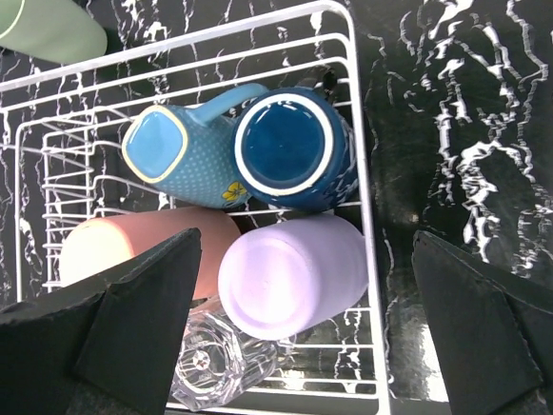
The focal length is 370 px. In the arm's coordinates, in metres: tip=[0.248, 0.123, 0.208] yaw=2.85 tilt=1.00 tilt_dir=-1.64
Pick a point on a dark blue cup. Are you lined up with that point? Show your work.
Dark blue cup: at (292, 141)
Going straight down, the gripper lands at: (377, 232)
Gap right in the picture: about -0.040 m
Gap up in the picture: about 0.064 m
Picture right, in the arm's axes = (cos(yaw), sin(yaw)) = (cos(2.85), sin(2.85)) = (-0.958, 0.287)
Picture up, in the arm's axes = (-sin(yaw), cos(yaw)) = (-0.287, -0.958)
Move = gap right * picture right + gap up * picture up = -0.040 * (-0.958, 0.287) + 0.064 * (-0.287, -0.958) = (0.020, -0.073) m
Goal = tip + move = (0.248, 0.123) + (0.020, -0.073) = (0.268, 0.050) m
Length of the move = sqrt(0.020^2 + (-0.073)^2) = 0.076 m
Lined up (within 0.02 m)? 0.076 >= 0.02, so no
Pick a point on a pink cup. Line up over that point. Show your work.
Pink cup: at (292, 273)
Going straight down, the gripper lands at: (377, 232)
Gap right in the picture: about -0.023 m
Gap up in the picture: about -0.018 m
Picture right, in the arm's axes = (cos(yaw), sin(yaw)) = (cos(2.85), sin(2.85)) = (-0.958, 0.287)
Picture up, in the arm's axes = (-sin(yaw), cos(yaw)) = (-0.287, -0.958)
Move = gap right * picture right + gap up * picture up = -0.023 * (-0.958, 0.287) + (-0.018) * (-0.287, -0.958) = (0.027, 0.011) m
Goal = tip + move = (0.248, 0.123) + (0.027, 0.011) = (0.275, 0.134) m
Length of the move = sqrt(0.027^2 + 0.011^2) = 0.029 m
Lined up before moving (within 0.02 m)? 0.029 >= 0.02, so no
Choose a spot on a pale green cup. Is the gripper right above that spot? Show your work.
Pale green cup: at (43, 26)
Going straight down, the gripper lands at: (377, 232)
Gap right in the picture: about -0.299 m
Gap up in the picture: about 0.200 m
Picture right, in the arm's axes = (cos(yaw), sin(yaw)) = (cos(2.85), sin(2.85)) = (-0.958, 0.287)
Picture up, in the arm's axes = (-sin(yaw), cos(yaw)) = (-0.287, -0.958)
Move = gap right * picture right + gap up * picture up = -0.299 * (-0.958, 0.287) + 0.200 * (-0.287, -0.958) = (0.229, -0.277) m
Goal = tip + move = (0.248, 0.123) + (0.229, -0.277) = (0.477, -0.154) m
Length of the move = sqrt(0.229^2 + (-0.277)^2) = 0.359 m
Lined up (within 0.02 m)? 0.359 >= 0.02, so no
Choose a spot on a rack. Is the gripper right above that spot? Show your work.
Rack: at (128, 83)
Going straight down, the gripper lands at: (377, 232)
Gap right in the picture: about -0.278 m
Gap up in the picture: about 0.171 m
Picture right, in the arm's axes = (cos(yaw), sin(yaw)) = (cos(2.85), sin(2.85)) = (-0.958, 0.287)
Picture up, in the arm's axes = (-sin(yaw), cos(yaw)) = (-0.287, -0.958)
Move = gap right * picture right + gap up * picture up = -0.278 * (-0.958, 0.287) + 0.171 * (-0.287, -0.958) = (0.217, -0.244) m
Goal = tip + move = (0.248, 0.123) + (0.217, -0.244) = (0.465, -0.121) m
Length of the move = sqrt(0.217^2 + (-0.244)^2) = 0.327 m
Lined up (within 0.02 m)? 0.327 >= 0.02, so no
